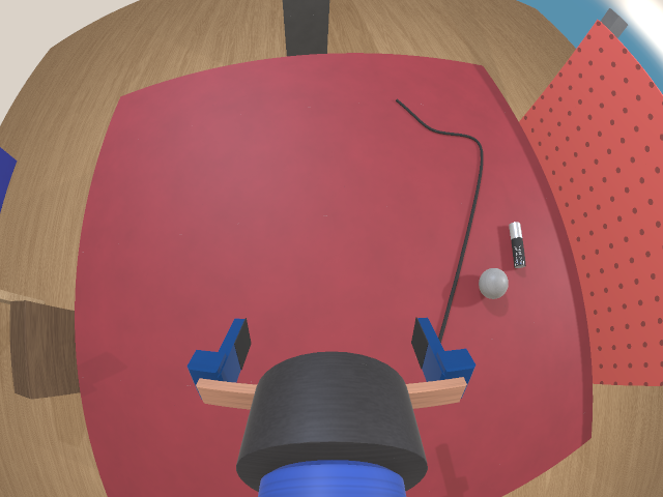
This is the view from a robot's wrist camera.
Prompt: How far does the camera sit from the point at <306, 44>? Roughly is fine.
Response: 117 cm

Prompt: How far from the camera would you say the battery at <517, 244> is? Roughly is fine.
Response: 34 cm

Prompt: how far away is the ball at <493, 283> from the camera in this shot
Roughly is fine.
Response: 30 cm

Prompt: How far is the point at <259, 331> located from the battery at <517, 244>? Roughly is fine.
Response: 36 cm

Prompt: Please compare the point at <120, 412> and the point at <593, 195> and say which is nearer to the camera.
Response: The point at <120, 412>

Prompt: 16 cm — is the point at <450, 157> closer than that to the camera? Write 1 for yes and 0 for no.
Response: 0

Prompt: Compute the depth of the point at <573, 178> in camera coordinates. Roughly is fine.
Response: 54 cm

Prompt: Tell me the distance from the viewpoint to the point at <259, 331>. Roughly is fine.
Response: 30 cm

